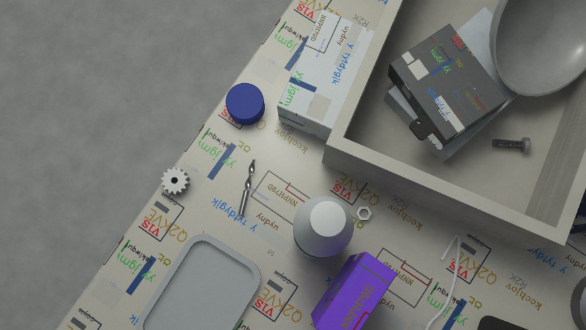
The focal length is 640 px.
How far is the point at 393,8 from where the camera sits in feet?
2.239

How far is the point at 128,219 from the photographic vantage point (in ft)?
5.233

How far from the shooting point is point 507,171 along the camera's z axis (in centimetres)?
77.2

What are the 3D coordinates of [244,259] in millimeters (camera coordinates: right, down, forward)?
(-57, 111, 748)

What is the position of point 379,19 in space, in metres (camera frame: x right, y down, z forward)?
(0.108, -0.183, 0.806)

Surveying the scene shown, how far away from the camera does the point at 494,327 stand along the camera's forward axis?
737 mm

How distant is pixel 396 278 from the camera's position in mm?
755

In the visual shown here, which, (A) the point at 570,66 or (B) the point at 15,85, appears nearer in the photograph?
(A) the point at 570,66

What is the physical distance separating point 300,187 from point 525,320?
30.5 cm

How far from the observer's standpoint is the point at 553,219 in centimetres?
66.2

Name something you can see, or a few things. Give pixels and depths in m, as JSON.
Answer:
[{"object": "key", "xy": [425, 130], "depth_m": 0.695}, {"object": "box", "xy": [324, 74], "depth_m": 0.721}]

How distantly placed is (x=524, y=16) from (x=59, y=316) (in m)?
1.294

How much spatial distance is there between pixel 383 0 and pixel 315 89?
0.178m

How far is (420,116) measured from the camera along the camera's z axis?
700 mm

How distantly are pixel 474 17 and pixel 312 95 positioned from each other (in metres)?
0.222

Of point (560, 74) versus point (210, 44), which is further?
point (210, 44)

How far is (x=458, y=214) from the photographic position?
0.721m

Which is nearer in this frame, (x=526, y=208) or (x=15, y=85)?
(x=526, y=208)
